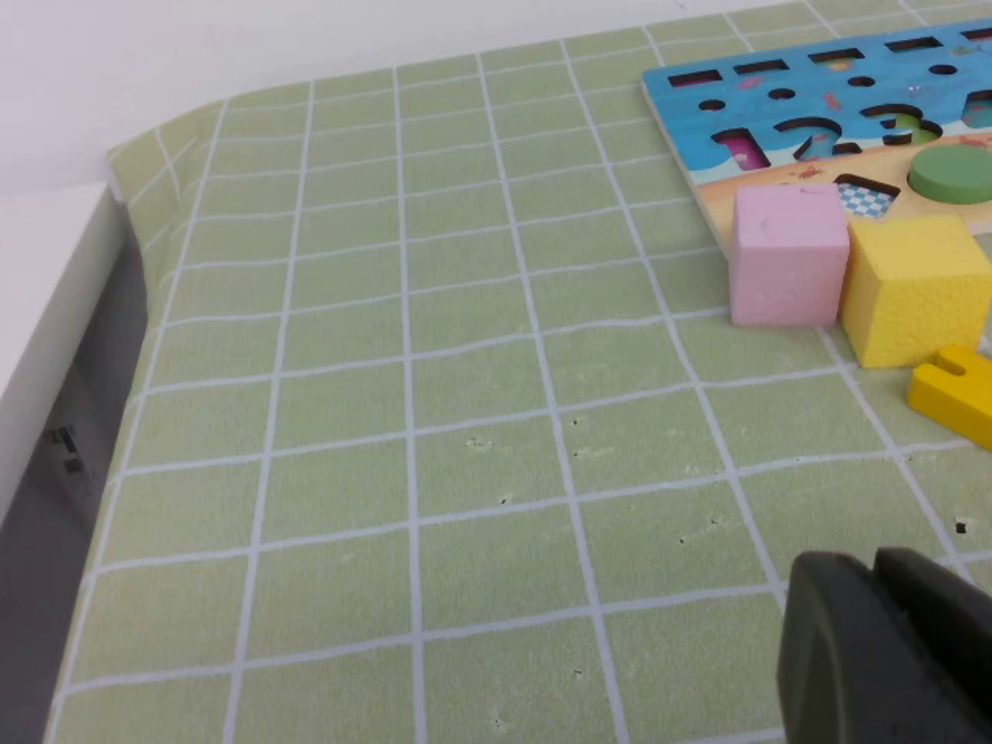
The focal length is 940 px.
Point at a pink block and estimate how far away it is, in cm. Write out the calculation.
Pixel: (791, 248)
Opposite edges: (789, 185), (789, 324)
Size in pixels = 324 - 185 = 139 px
Actual size: about 5.0 cm
Distance = focal length * actual size / size in pixels = 940 * 5.0 / 139 = 33.8 cm
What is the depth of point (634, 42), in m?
0.56
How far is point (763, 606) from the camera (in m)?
0.26
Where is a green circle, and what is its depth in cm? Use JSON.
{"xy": [949, 174], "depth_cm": 38.8}
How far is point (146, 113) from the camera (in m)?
0.59
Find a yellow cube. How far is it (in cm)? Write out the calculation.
Pixel: (918, 285)
Opposite edges: (916, 217), (916, 363)
Size in pixels = 363 - 217 = 146 px
Actual size: about 4.9 cm
Distance = focal length * actual size / size in pixels = 940 * 4.9 / 146 = 31.5 cm
